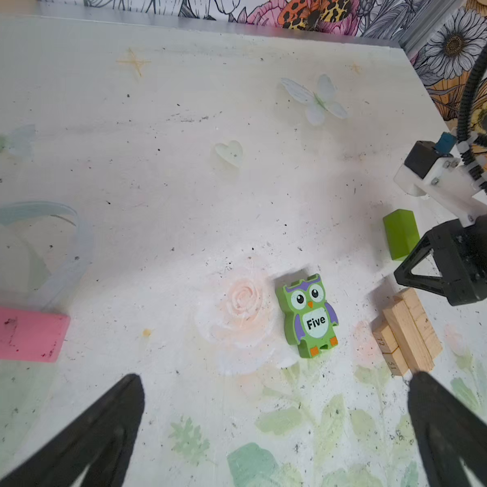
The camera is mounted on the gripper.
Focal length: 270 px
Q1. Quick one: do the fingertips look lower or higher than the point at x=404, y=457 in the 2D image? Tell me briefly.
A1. The fingertips are higher in the 2D image.

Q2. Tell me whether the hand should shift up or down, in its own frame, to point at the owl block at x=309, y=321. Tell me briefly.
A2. It's down in the gripper's frame.

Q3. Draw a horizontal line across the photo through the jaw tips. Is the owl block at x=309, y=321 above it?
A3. Yes.

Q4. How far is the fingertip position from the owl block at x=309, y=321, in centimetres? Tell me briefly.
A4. Approximately 18.2 cm.

